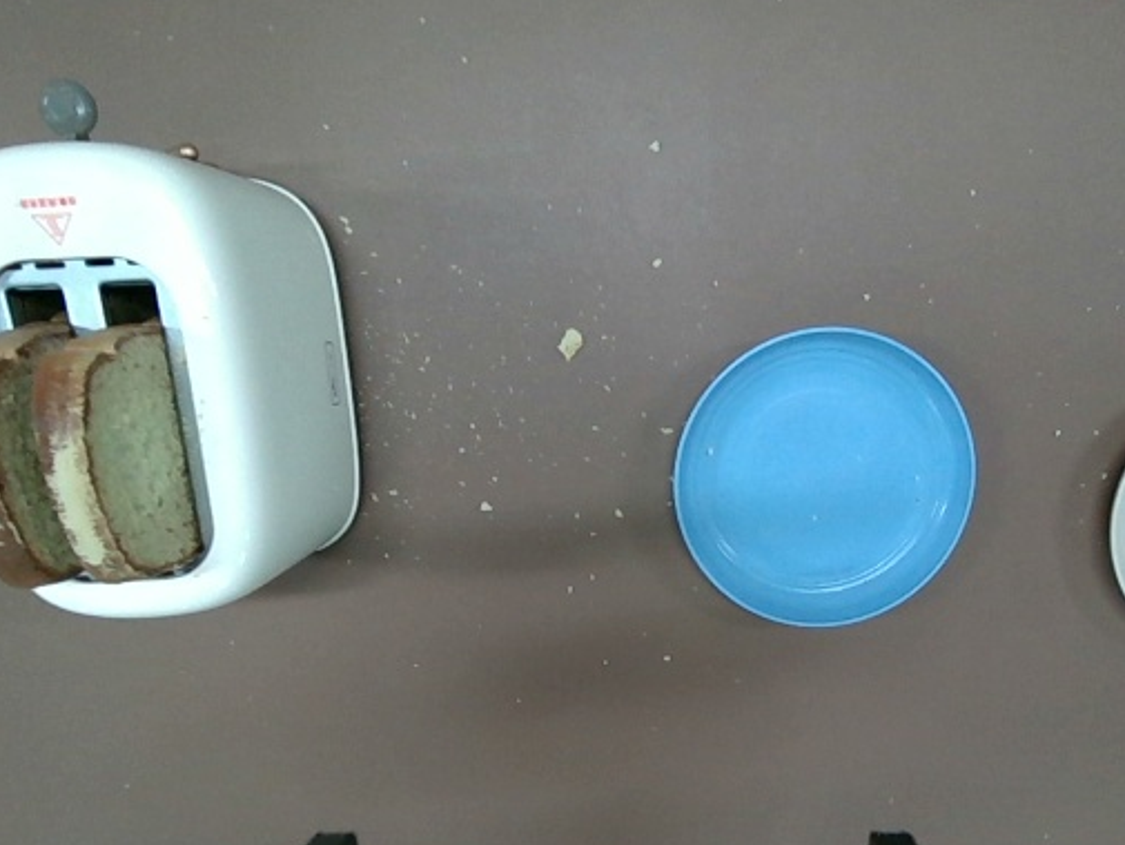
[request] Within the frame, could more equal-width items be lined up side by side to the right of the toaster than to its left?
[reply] yes
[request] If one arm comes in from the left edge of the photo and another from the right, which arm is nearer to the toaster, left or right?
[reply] left
